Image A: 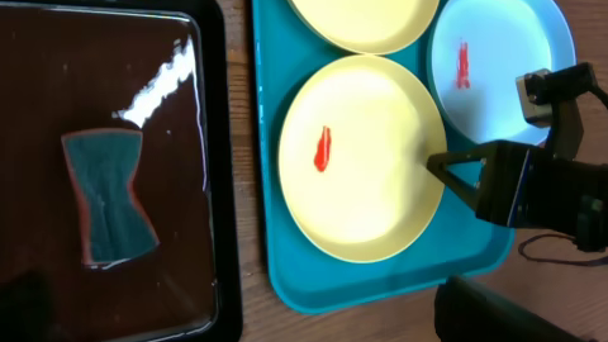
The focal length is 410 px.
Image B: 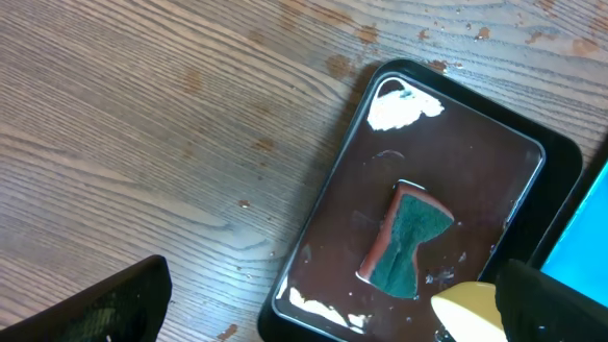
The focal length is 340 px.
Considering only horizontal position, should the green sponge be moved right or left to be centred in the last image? Left.
